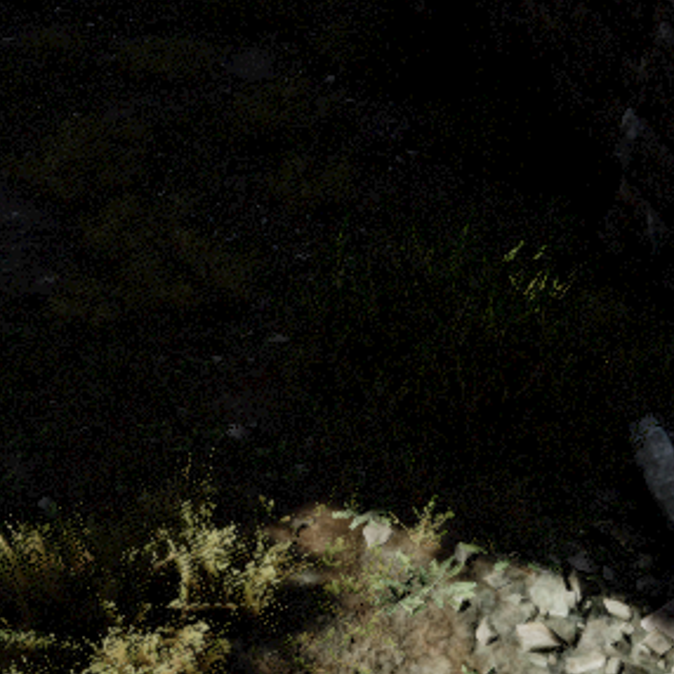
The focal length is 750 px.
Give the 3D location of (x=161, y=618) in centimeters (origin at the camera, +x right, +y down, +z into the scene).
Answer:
(-63, 104, 266)

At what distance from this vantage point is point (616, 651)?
2440 mm

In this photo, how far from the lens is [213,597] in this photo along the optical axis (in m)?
2.65

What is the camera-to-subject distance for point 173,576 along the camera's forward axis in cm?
270

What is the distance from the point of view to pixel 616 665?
236cm

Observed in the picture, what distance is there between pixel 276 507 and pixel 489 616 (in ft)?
3.29

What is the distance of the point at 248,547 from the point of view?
2.93 m

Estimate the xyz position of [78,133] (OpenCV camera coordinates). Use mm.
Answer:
(-1986, -1505, 6430)

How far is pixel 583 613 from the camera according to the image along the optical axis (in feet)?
8.47

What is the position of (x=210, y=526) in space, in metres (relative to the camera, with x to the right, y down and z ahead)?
(-0.46, 0.72, 2.75)

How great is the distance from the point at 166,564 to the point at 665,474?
6.44ft

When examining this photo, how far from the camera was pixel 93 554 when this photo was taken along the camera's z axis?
273cm

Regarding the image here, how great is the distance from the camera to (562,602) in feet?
8.63

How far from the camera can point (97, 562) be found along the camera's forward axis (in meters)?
2.73
